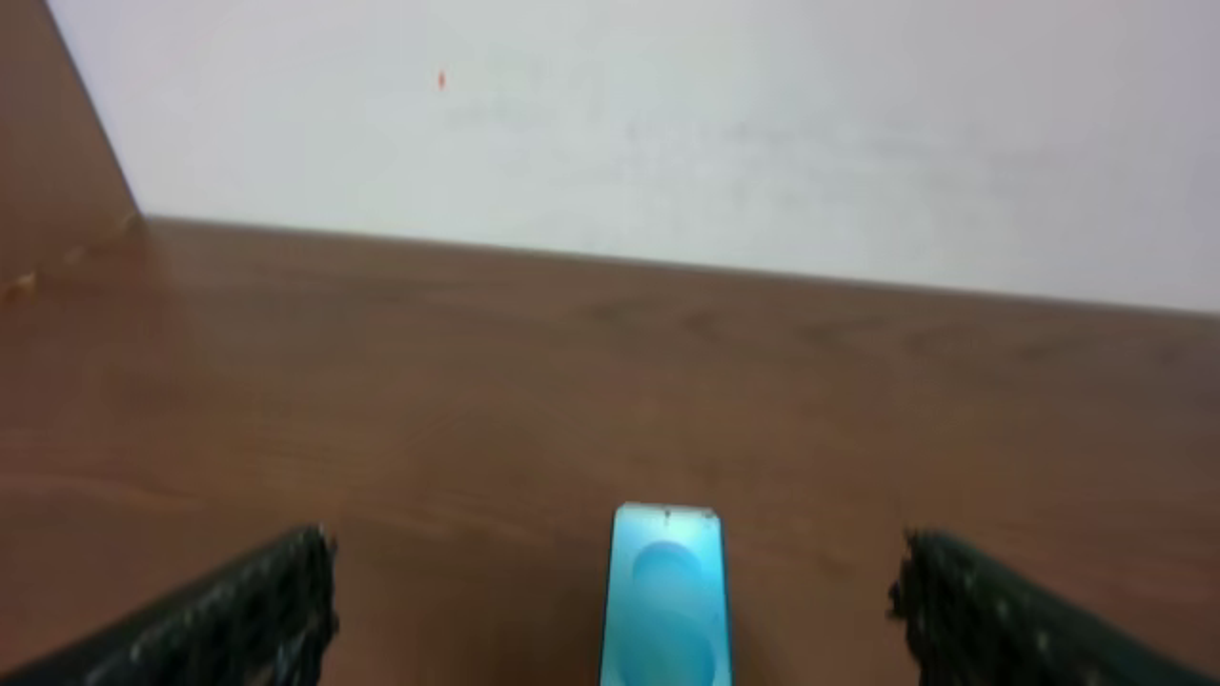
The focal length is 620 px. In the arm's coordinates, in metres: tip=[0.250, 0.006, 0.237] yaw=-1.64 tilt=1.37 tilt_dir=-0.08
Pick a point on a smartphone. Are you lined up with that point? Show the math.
Smartphone: at (668, 593)
Going straight down, the gripper lands: below the picture
Gap right in the picture ~ 0.048 m
Gap up in the picture ~ 0.135 m
Picture right, in the arm's axes = (cos(yaw), sin(yaw)) = (cos(-1.64), sin(-1.64)) = (-0.069, -0.998)
Picture up, in the arm's axes = (-sin(yaw), cos(yaw)) = (0.998, -0.069)
Move = gap right * picture right + gap up * picture up = 0.048 * (-0.069, -0.998) + 0.135 * (0.998, -0.069) = (0.131, -0.057) m
Target = tip + move = (0.250, 0.006) + (0.131, -0.057) = (0.381, -0.051) m
Length of the move = sqrt(0.131**2 + (-0.057)**2) = 0.143 m
Lined up (within 0.02 m)? 0.143 >= 0.02, so no
